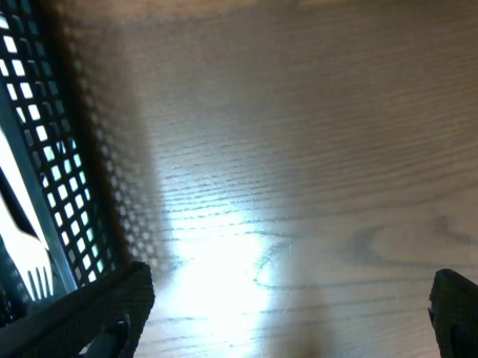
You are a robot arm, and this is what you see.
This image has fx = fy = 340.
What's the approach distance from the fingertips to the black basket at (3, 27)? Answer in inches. I'd say 4.5 inches.
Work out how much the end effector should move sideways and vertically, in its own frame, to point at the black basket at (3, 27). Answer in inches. It's 5.8 inches left and 2.5 inches up.
